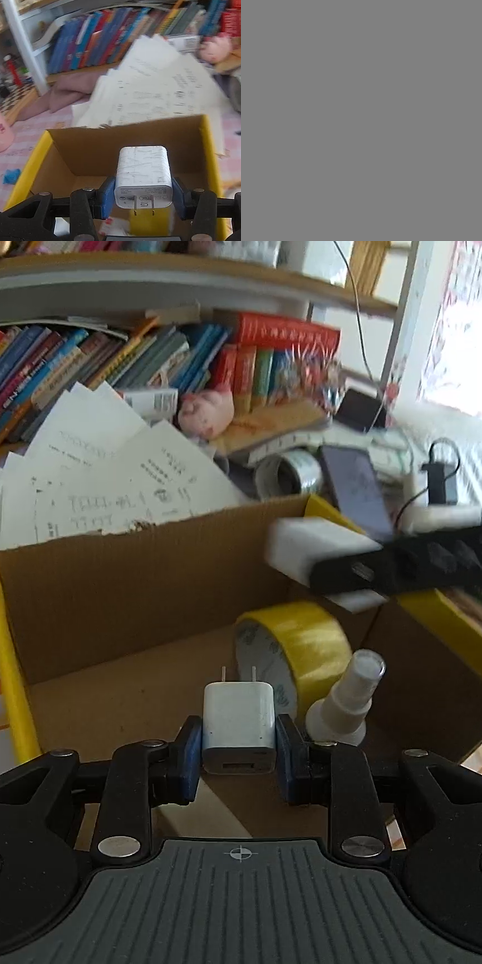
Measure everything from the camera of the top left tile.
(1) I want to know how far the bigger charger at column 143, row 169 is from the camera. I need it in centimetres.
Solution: 13 cm
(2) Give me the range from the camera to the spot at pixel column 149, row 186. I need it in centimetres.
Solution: 12 cm
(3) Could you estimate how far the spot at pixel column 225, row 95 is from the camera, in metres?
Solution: 0.44 m
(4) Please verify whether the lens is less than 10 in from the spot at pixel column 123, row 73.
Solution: no
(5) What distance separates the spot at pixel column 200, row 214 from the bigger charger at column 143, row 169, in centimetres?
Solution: 7 cm
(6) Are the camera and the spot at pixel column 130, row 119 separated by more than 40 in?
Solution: no
